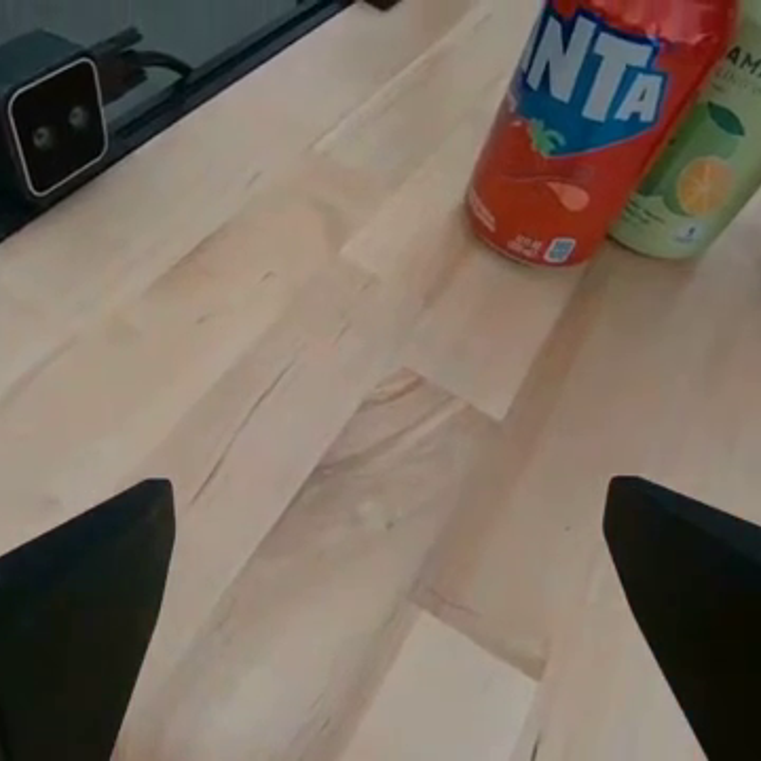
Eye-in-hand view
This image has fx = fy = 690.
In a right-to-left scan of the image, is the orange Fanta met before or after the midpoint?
before
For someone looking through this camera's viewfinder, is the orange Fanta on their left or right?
right
